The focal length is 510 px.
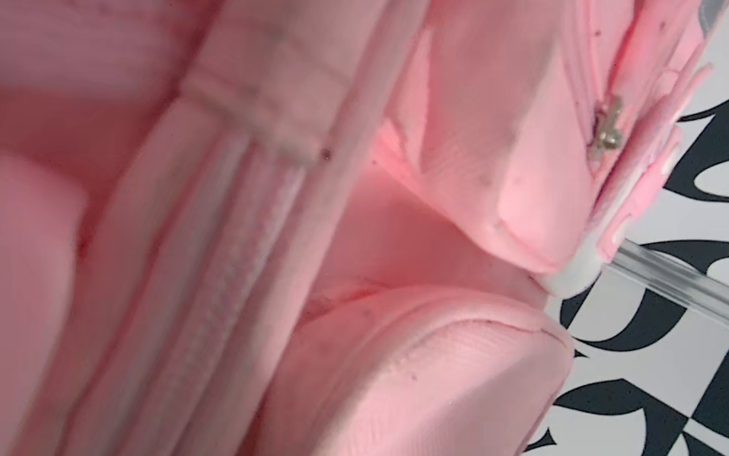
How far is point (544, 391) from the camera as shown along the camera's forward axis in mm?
204

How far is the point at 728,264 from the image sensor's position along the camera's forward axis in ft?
2.524

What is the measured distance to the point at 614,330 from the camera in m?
0.823

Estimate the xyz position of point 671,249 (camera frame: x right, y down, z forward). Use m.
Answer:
(0.400, 0.031, 0.807)

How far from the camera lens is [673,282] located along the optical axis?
2.707 feet

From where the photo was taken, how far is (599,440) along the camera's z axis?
0.769m

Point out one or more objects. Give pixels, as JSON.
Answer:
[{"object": "pink bag", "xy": [58, 50]}]

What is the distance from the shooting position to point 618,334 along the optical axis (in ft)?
2.690

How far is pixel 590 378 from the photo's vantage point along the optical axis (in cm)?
80.0

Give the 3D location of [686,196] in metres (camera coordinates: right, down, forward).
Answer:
(0.365, -0.032, 0.708)

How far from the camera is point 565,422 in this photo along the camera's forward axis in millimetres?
781
